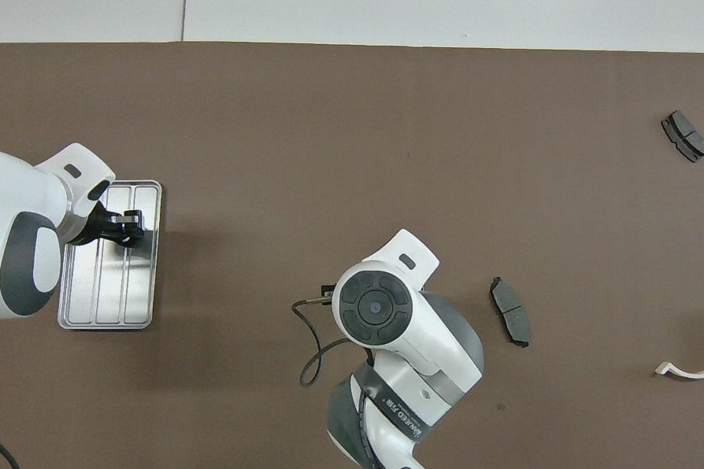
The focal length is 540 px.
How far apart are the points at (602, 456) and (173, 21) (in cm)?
101.5
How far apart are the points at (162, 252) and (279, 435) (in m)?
0.347
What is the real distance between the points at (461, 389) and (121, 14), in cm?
87.2
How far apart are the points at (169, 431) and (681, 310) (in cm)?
82.9
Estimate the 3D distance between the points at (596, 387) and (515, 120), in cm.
46.0
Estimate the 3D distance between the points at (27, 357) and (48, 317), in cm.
6.9
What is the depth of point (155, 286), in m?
0.857
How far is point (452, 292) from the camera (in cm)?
87.1
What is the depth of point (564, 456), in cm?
84.5
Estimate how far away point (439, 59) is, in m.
0.930
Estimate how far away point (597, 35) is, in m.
0.940
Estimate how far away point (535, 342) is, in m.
0.861
